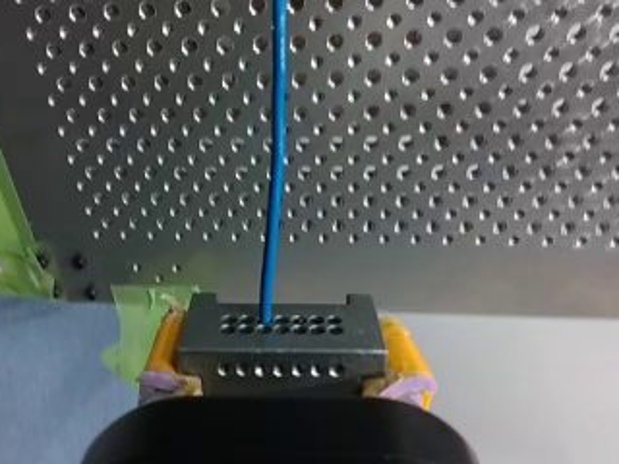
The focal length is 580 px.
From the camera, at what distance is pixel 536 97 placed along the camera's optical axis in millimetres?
325

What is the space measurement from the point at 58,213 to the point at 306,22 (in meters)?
0.22

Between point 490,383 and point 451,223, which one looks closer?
point 451,223

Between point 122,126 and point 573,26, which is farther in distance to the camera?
point 122,126

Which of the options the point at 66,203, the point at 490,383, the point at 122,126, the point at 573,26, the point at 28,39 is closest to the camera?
the point at 573,26

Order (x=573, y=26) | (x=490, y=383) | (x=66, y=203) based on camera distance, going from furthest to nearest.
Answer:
(x=490, y=383) → (x=66, y=203) → (x=573, y=26)

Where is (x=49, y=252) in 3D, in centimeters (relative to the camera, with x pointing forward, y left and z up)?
(42.0, 19.2, -1.5)

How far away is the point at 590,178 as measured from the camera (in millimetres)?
350

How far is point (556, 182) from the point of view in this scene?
35.4cm

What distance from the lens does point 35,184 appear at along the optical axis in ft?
1.26

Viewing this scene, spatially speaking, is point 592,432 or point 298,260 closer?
point 298,260

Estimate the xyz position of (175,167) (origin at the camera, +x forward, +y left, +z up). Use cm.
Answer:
(36.8, 8.6, 4.1)

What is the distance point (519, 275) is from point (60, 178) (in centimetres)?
31.2

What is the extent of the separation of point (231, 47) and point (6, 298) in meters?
0.34

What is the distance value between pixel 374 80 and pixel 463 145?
6.5 centimetres

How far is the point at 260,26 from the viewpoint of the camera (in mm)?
312

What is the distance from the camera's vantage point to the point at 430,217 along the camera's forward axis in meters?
0.38

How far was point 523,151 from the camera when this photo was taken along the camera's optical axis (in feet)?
1.13

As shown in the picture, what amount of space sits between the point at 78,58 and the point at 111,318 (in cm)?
26.6

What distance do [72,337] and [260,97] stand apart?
324 mm

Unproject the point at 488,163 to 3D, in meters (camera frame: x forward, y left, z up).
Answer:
(0.350, -0.104, 0.040)

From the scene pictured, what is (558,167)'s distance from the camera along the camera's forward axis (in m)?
0.35

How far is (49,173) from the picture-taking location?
37.9 centimetres
